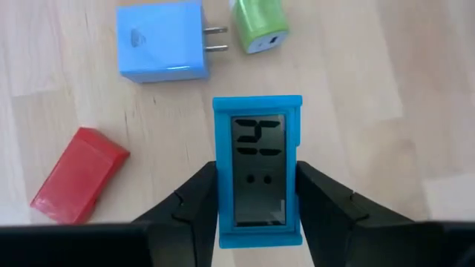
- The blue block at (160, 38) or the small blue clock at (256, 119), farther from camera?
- The blue block, it's more distant.
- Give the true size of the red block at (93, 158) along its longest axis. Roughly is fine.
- I'd guess 0.06 metres.
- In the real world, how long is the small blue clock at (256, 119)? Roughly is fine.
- 0.06 metres.
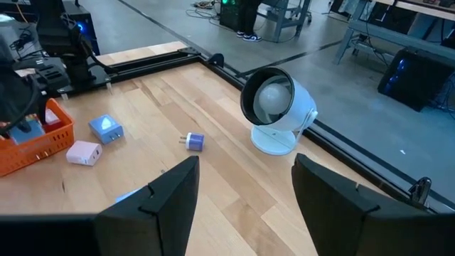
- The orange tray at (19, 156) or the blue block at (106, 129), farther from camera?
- The blue block, it's more distant.
